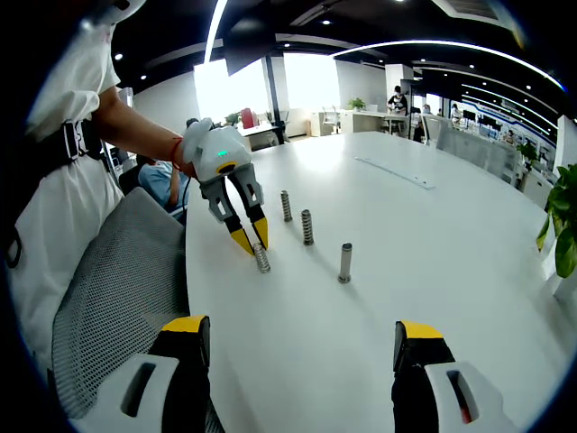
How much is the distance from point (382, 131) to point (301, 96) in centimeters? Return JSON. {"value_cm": 218}
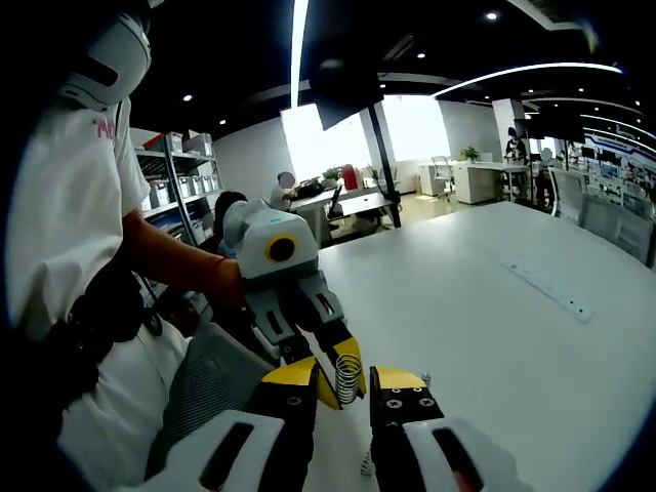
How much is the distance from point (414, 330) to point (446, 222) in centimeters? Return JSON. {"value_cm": 59}
